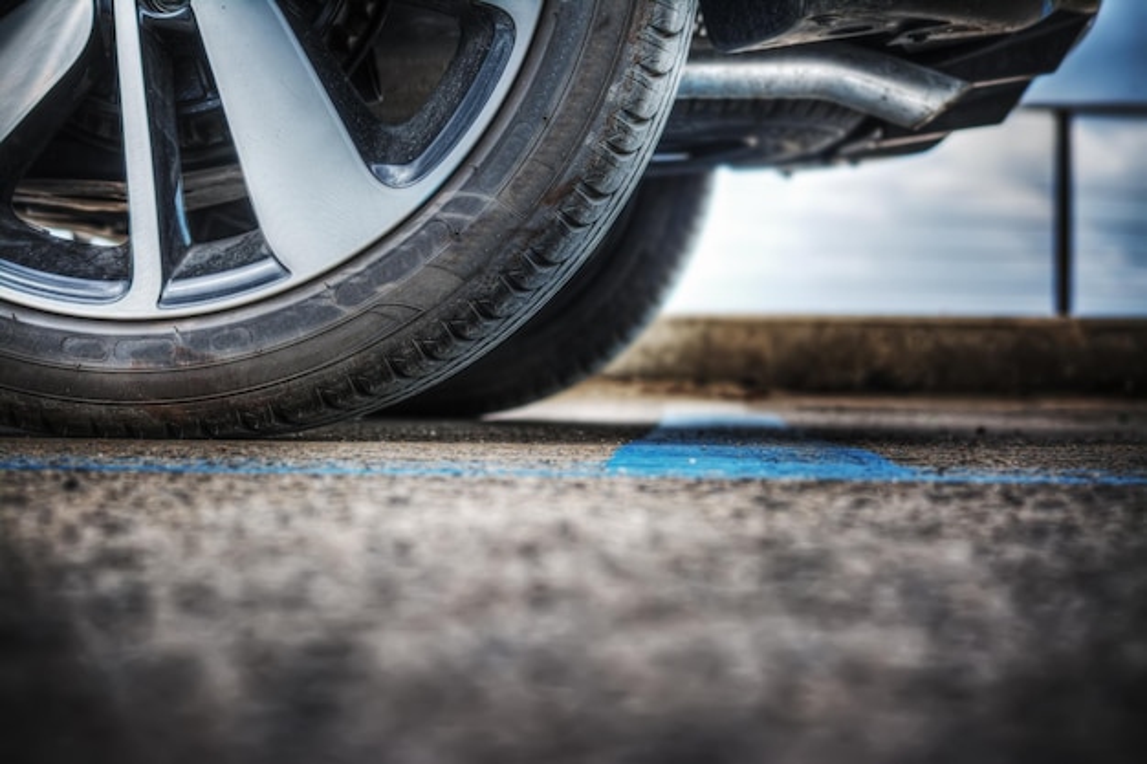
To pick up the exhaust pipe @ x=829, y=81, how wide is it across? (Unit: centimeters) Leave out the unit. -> 5.4
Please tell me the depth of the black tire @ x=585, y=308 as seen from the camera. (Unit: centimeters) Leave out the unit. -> 201.9
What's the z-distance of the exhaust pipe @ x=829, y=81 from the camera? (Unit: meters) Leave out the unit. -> 1.682
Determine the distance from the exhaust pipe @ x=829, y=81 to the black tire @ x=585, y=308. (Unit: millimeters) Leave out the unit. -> 460
